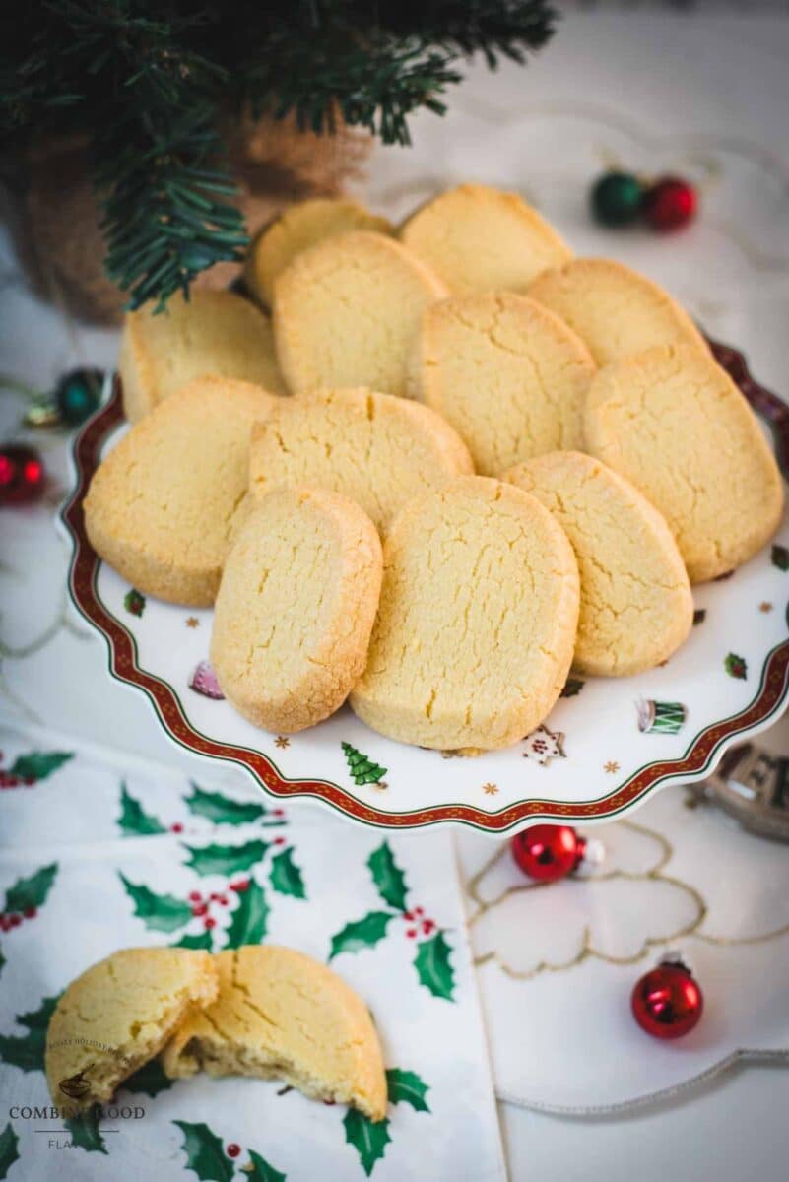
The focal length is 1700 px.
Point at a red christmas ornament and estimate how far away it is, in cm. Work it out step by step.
Location: (668, 1000)
Endpoints: (660, 1038), (676, 958)
Span in the image = sqrt((676 - 660)^2 + (1038 - 958)^2) = 82 px
Real span ≈ 1.9 cm
Distance from the camera = focal length * real span / span in the image = 1700 * 1.9 / 82 = 39.4 cm
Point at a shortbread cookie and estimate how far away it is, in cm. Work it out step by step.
Location: (469, 619)
Endpoints: (436, 746), (507, 486)
Span in the image = sqrt((507 - 436)^2 + (746 - 486)^2) = 270 px
Real span ≈ 6.4 cm
Distance from the camera = focal length * real span / span in the image = 1700 * 6.4 / 270 = 40.3 cm
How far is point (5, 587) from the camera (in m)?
0.500
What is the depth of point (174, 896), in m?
0.440
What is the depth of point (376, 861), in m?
0.445
